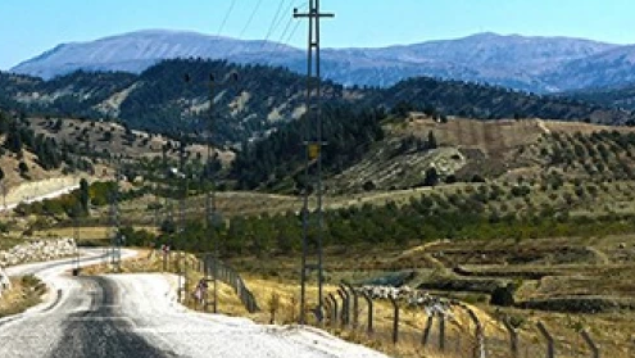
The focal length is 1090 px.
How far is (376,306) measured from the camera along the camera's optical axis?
57934 millimetres

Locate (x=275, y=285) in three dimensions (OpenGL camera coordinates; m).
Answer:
(-2.84, -7.14, -72.77)

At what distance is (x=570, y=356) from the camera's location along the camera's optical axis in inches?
1612

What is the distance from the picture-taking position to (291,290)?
68625mm

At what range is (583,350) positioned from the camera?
41385 millimetres

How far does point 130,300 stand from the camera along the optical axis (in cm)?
5882

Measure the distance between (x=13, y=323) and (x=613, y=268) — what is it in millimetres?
54257

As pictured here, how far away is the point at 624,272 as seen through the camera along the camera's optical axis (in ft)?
257

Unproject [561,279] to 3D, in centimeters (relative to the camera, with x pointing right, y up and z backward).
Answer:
(1682, -705, -7782)

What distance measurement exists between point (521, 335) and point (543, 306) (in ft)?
52.1

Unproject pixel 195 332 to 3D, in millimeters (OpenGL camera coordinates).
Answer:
(-3673, -4654, -32512)

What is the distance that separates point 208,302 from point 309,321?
53.5 ft

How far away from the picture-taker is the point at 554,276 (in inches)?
3136

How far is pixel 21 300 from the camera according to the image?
62.0 meters

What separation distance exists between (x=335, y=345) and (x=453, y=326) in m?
20.0

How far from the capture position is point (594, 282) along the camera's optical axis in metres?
74.1

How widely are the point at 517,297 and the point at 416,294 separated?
29.7ft
